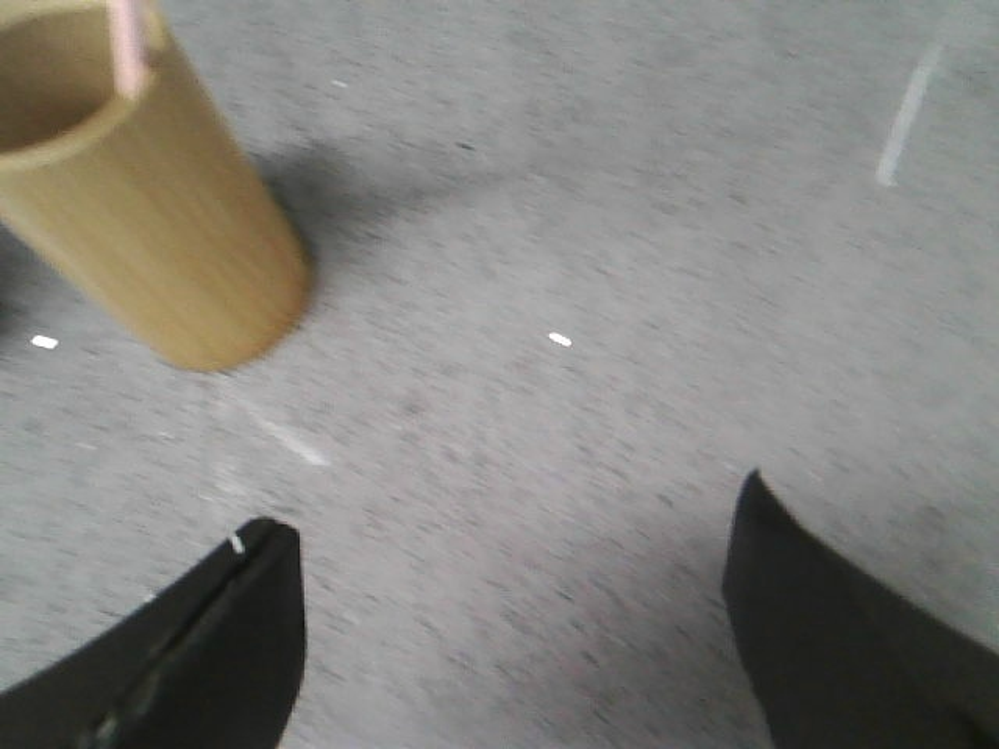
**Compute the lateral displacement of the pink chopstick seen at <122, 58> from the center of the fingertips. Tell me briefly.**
I'd say 11.1 cm left.

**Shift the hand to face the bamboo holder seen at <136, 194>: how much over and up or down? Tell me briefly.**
About 11.4 cm left and 3.4 cm up.

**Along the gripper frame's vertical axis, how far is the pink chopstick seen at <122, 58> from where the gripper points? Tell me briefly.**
Just 7.3 cm up.

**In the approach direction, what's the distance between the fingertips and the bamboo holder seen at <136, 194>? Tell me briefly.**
Close to 14.2 cm.

